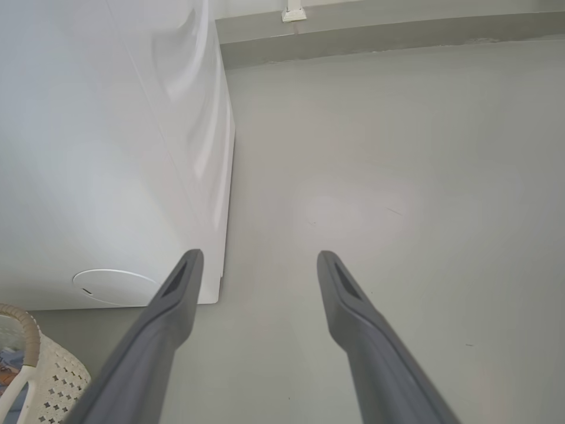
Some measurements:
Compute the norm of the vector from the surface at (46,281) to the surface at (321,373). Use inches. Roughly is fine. 14
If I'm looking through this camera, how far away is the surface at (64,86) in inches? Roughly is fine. 6
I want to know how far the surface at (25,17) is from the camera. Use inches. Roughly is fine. 5
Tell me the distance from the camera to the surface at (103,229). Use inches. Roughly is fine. 10
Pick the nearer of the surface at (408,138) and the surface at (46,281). surface at (46,281)
